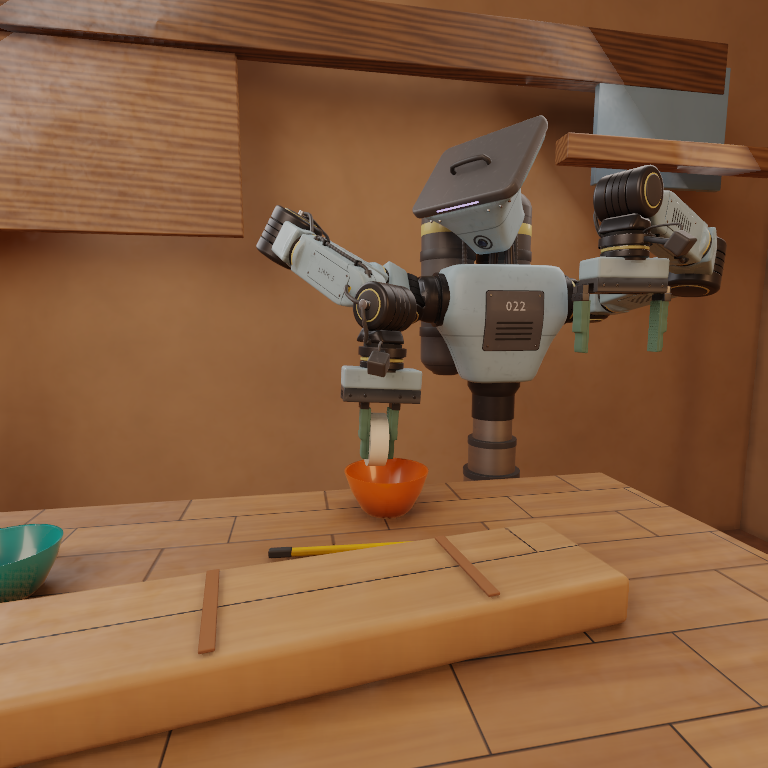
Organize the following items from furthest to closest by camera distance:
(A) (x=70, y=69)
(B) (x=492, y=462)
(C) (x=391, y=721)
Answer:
(A) (x=70, y=69)
(B) (x=492, y=462)
(C) (x=391, y=721)

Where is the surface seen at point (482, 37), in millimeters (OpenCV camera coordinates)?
(337, -1184, 1620)

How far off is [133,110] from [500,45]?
1.237m

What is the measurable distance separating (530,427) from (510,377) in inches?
46.87

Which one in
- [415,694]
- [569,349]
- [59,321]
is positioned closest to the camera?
[415,694]

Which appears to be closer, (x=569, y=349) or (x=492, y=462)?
(x=492, y=462)

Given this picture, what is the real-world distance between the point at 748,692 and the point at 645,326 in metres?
2.171

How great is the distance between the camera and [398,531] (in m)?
0.668

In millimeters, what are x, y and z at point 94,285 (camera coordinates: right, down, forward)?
(-1103, -375, 1806)

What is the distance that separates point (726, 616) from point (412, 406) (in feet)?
5.391

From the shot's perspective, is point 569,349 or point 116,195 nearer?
point 116,195

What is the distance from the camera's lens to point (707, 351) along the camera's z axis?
233.7 centimetres

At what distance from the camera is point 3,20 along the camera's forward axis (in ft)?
4.496

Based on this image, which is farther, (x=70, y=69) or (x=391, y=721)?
(x=70, y=69)

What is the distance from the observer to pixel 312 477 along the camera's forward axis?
2056 millimetres

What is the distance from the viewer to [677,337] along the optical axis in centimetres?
229.6

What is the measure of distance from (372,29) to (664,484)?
2.364 meters

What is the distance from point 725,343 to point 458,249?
1901 mm

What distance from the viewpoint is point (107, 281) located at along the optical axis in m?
1.813

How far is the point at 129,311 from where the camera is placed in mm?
1840

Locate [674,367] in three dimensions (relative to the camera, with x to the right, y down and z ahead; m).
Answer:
(1.418, -0.081, 2.314)

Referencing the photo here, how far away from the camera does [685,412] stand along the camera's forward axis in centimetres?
235.9

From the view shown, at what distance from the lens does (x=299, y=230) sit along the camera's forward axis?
2.500ft
